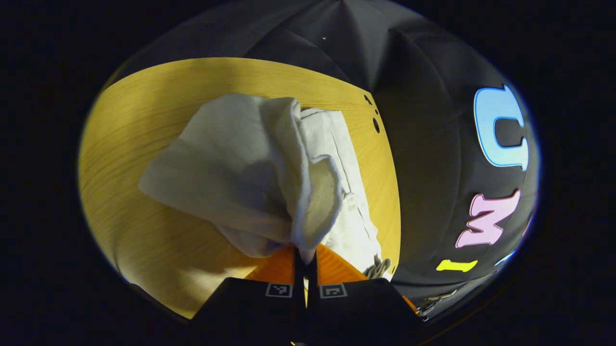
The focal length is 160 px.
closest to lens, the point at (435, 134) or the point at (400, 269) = The point at (435, 134)
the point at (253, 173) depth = 11.8 cm
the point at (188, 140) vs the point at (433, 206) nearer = The point at (188, 140)
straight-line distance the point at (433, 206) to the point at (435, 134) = 31.3 cm
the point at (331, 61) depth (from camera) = 36.3 cm
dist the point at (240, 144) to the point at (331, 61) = 48.4 cm
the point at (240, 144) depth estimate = 11.3 cm
